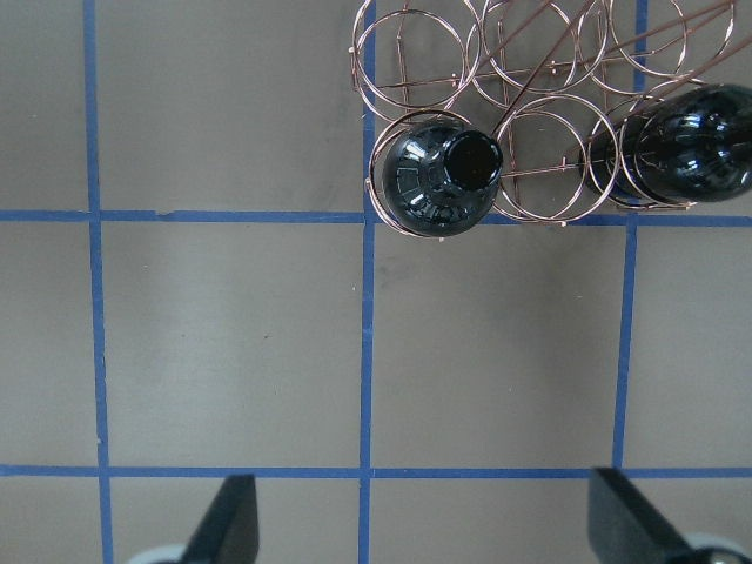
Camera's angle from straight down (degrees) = 6°
